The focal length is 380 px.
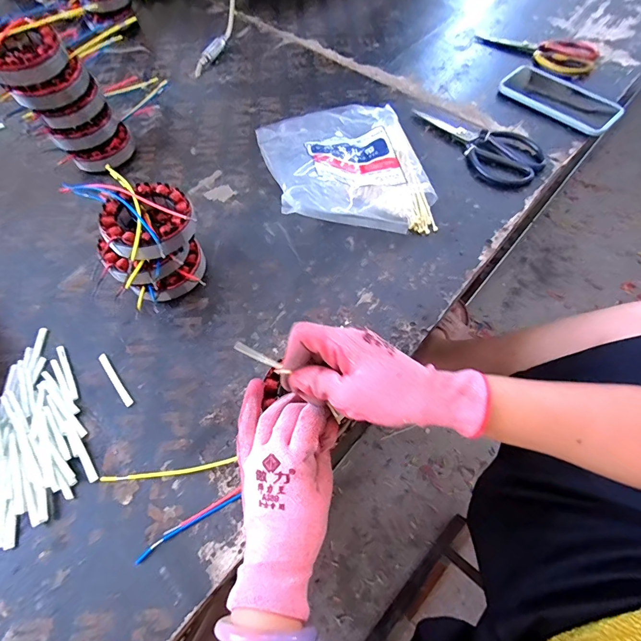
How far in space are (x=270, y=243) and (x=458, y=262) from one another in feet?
0.74

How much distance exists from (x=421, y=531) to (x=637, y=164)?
1311mm

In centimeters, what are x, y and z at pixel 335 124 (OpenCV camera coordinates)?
(2.2, -28.7, 55.6)

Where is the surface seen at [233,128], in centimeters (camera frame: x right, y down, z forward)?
(-13.1, -29.1, 57.8)

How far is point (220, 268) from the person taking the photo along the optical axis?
1.486 ft

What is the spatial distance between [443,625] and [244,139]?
656 mm

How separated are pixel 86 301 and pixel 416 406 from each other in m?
0.38

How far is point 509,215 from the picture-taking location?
1.566 ft

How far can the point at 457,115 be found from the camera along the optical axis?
22.49 inches

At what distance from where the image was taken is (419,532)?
0.81 m

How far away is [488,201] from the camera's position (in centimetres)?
48.8

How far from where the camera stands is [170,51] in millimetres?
677

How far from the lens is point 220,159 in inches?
21.51

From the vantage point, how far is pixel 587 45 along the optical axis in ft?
2.11

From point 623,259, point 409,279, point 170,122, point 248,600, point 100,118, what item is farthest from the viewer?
point 623,259

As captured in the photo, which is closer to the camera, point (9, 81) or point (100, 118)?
point (9, 81)

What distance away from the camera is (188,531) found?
321 mm

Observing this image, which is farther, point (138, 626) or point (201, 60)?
point (201, 60)

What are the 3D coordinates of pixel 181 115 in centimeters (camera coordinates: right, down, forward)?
(-21.8, -32.0, 59.4)

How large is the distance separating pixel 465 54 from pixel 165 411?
738mm

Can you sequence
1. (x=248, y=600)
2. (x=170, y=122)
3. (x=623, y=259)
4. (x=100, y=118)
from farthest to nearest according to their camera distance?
(x=623, y=259) > (x=170, y=122) > (x=100, y=118) > (x=248, y=600)

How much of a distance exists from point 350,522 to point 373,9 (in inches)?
41.21

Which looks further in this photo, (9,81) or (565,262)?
(565,262)
